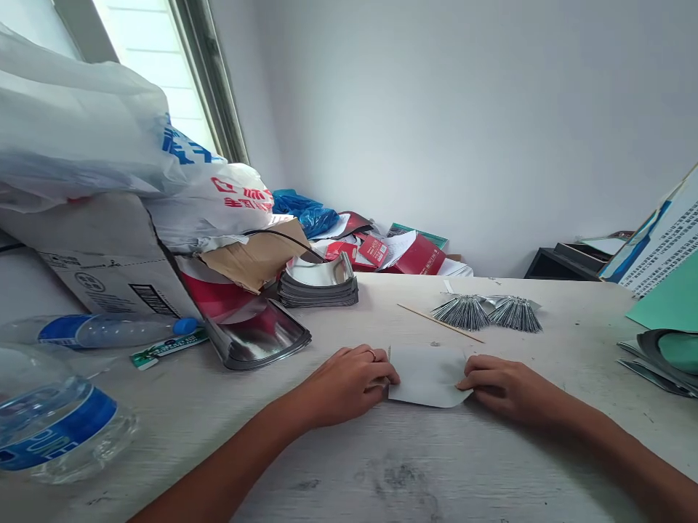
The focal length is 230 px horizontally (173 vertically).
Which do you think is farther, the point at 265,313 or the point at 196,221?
the point at 265,313

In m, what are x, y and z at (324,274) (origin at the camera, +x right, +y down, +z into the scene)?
(-0.043, 0.033, 0.457)

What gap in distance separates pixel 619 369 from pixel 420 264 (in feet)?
2.41

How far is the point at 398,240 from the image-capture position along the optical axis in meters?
1.12

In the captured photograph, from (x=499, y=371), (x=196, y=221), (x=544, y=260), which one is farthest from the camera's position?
(x=544, y=260)

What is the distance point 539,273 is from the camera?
114.6 centimetres

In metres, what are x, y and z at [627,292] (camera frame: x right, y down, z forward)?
(0.748, 0.114, 0.486)

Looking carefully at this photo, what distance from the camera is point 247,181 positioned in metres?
0.51

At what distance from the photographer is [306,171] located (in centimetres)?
111.3

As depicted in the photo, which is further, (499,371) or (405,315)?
(405,315)

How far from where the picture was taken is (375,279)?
61.7 cm

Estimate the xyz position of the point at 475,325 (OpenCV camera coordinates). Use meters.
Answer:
(0.238, 0.163, 0.399)

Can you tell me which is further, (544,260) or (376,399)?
(544,260)

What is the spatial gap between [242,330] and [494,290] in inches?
21.55

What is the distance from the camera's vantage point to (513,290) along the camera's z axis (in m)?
0.52

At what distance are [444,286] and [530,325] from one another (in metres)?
0.21

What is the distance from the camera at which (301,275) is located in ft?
1.51

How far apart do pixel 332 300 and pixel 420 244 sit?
666mm

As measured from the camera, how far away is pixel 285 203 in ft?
3.25

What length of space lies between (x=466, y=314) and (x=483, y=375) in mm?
178

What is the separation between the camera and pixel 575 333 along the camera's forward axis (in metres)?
0.37

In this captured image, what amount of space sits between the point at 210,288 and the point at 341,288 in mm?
210

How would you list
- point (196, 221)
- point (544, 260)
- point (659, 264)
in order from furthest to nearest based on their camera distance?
point (544, 260), point (659, 264), point (196, 221)
